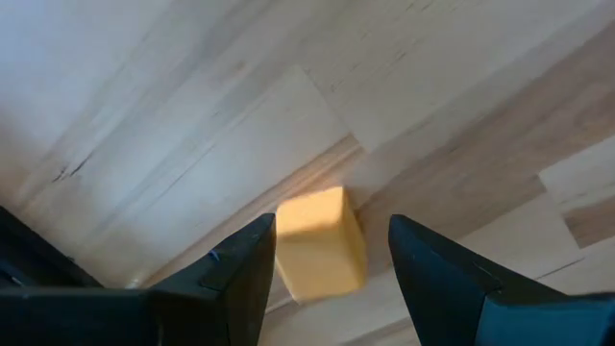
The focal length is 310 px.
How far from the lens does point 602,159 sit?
10.7 centimetres

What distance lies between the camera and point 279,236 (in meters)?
0.115

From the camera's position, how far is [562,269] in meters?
0.129

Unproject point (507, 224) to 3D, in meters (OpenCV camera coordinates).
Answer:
(0.079, 0.019, 0.123)

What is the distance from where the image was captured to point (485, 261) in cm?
7.2

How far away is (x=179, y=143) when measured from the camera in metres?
0.125

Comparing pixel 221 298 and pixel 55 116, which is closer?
pixel 221 298

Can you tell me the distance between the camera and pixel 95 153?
0.433 ft

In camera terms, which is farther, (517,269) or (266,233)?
(517,269)

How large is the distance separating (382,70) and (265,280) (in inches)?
2.97

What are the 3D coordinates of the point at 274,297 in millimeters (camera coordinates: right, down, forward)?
(-18, 62, 158)

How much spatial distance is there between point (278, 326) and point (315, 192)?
8.7 centimetres

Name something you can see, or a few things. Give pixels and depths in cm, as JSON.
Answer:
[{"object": "small orange block", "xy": [317, 244], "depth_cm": 11.2}]

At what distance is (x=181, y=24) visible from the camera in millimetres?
104

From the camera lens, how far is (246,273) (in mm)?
68

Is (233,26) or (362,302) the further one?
(362,302)

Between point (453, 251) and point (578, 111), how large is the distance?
7.0cm

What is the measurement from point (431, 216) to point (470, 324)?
2.55 inches
